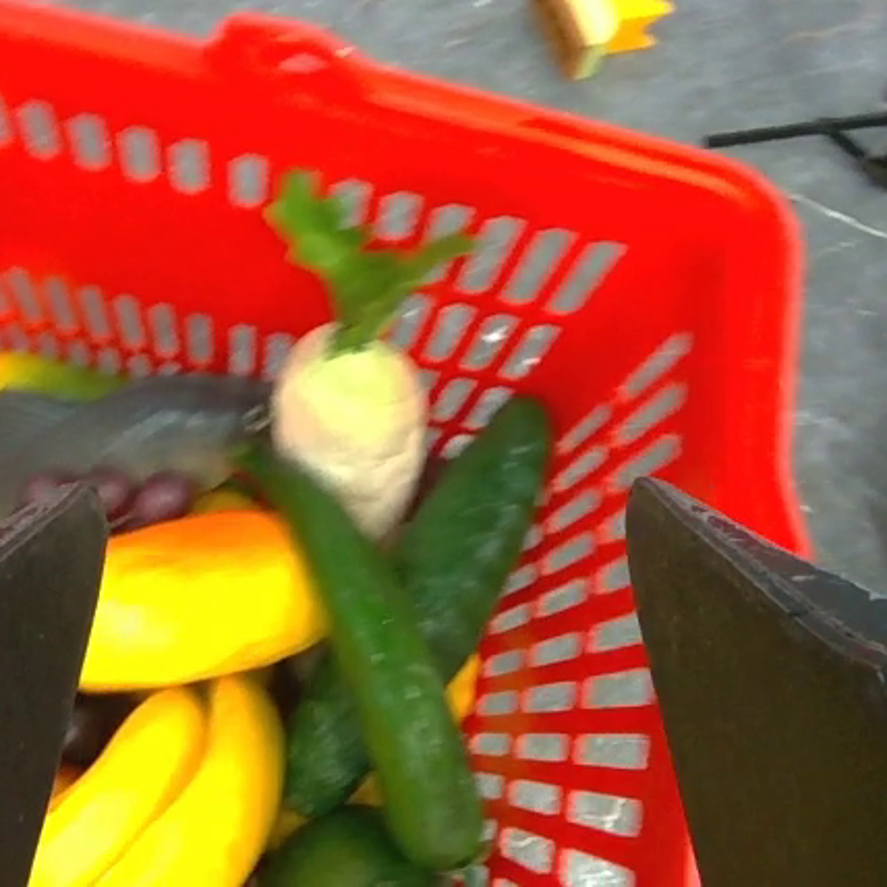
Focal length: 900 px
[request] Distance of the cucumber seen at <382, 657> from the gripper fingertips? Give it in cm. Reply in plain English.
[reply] Looks like 14.4 centimetres.
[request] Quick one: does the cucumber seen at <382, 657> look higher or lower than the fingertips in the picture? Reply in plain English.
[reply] The cucumber seen at <382, 657> is lower in the picture.
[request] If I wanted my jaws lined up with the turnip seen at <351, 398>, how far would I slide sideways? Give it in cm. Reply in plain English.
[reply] Close to 0.5 centimetres to the left.
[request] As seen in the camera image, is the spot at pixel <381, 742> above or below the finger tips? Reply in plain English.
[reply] In the camera image, the spot at pixel <381, 742> is below the finger tips.
